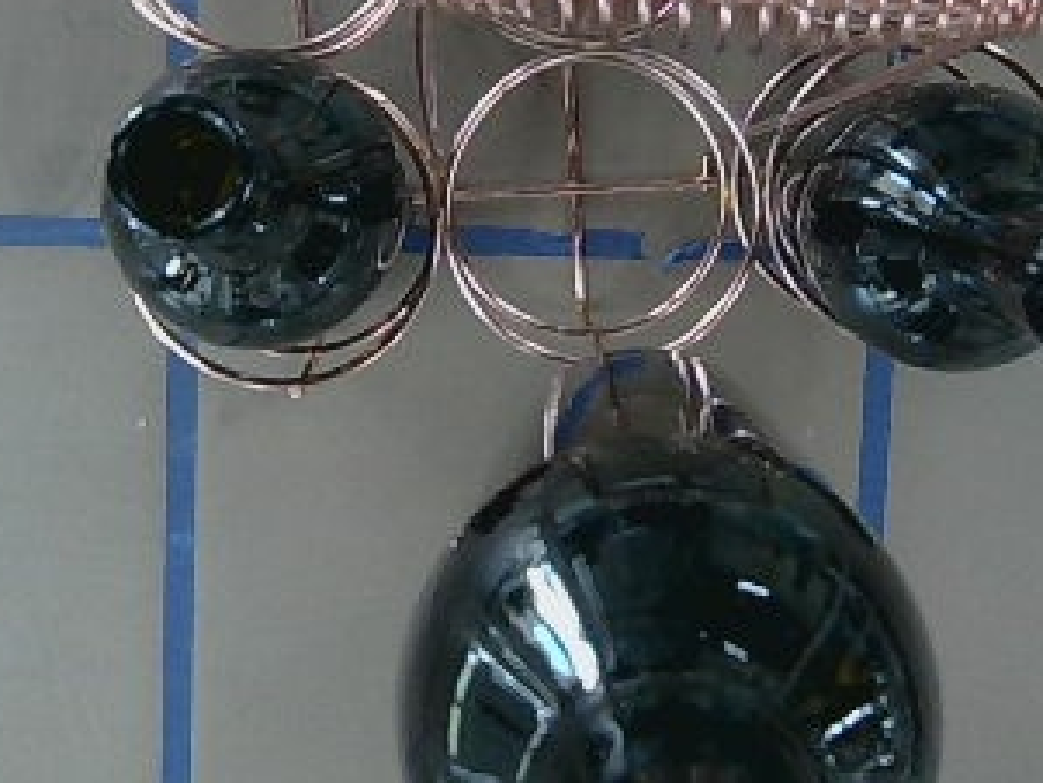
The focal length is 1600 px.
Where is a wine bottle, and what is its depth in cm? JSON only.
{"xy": [254, 174], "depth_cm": 28.6}
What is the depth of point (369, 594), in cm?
55.4
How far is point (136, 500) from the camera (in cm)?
54.6
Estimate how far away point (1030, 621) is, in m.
0.569
